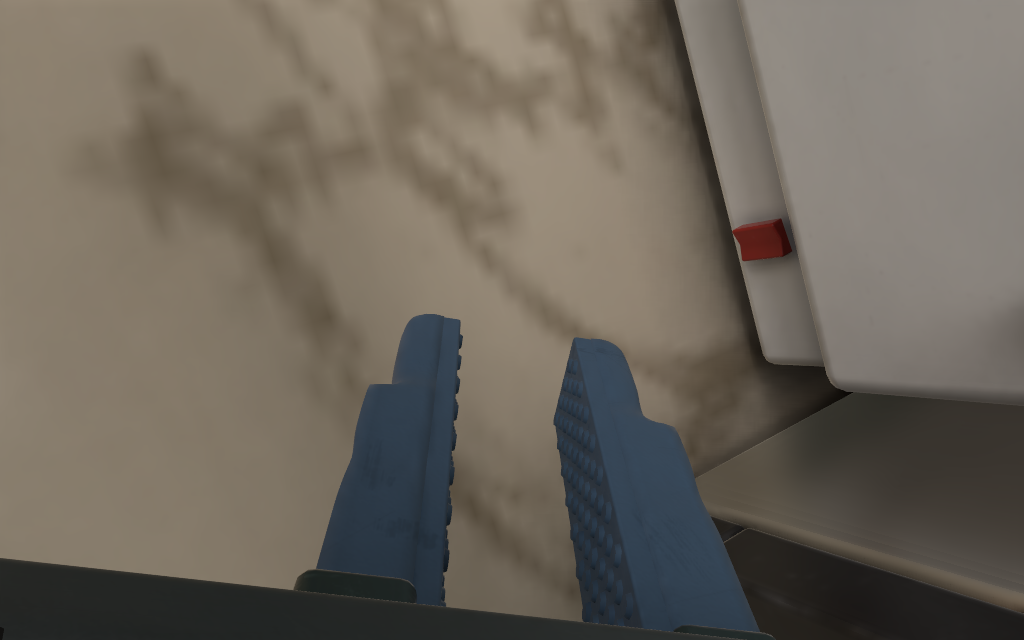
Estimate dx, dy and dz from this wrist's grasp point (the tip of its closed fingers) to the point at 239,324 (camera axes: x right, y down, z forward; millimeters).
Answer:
(-87, -9, 86)

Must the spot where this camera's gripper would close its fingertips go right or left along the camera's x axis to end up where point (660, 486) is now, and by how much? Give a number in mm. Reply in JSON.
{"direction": "right", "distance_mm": 22}

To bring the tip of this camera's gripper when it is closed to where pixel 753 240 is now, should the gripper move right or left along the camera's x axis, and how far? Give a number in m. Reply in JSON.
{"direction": "right", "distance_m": 0.097}

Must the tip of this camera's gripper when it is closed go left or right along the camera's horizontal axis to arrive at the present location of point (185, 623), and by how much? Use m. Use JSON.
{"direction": "left", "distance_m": 0.025}

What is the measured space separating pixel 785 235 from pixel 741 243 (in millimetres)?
20

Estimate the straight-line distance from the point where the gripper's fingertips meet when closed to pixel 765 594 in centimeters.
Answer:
11.6

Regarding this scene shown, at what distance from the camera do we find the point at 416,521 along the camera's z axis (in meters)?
0.09

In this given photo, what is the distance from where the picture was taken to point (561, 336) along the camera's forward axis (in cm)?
29.4

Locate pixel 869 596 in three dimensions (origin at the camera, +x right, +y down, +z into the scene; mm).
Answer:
(94, 73, 197)

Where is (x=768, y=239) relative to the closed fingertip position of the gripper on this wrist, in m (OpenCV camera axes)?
(0.101, -0.042, 0.139)

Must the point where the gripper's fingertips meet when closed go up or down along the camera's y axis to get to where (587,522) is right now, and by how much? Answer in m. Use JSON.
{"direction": "down", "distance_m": 0.021}

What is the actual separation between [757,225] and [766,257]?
13mm

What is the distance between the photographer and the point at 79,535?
0.22 meters

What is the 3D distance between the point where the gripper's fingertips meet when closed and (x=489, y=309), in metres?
0.13

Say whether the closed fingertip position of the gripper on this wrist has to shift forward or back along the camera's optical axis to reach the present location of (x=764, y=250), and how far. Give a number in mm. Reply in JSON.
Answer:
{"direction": "forward", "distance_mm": 142}

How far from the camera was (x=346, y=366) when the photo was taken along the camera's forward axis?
0.835 feet

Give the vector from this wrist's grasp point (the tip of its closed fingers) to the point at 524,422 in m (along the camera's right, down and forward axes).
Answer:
(0.005, 0.029, 0.133)

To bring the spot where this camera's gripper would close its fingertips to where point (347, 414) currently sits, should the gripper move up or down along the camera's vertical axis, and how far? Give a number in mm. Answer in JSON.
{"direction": "down", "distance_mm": 22}

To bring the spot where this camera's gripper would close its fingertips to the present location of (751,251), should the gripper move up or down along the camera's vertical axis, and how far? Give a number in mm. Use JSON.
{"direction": "up", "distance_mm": 38}

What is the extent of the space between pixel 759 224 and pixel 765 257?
0.52 inches
